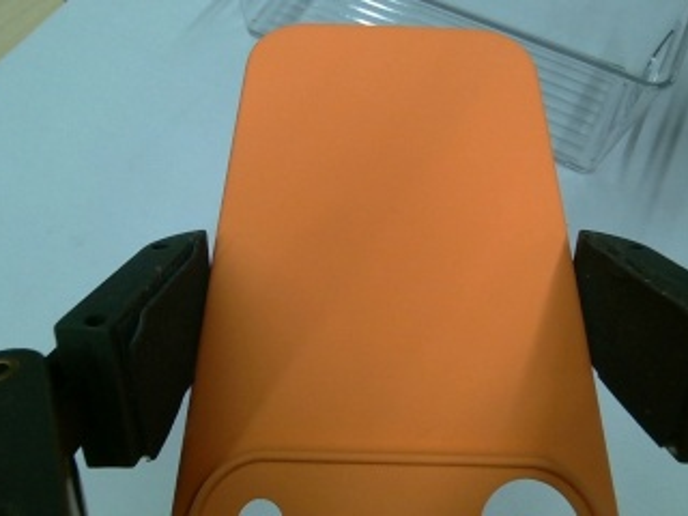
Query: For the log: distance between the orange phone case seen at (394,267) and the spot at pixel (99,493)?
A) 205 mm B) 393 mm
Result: A
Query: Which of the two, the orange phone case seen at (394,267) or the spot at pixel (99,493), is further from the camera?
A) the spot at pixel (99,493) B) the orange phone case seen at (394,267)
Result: A
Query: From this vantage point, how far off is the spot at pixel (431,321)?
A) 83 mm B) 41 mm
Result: A
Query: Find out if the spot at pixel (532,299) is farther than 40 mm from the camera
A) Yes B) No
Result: A
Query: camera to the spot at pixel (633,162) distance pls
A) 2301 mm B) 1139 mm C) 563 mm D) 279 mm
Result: D
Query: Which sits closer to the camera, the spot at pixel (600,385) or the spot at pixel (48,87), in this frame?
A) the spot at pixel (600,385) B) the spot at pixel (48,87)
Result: A
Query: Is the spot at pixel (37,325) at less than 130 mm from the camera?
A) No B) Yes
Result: A
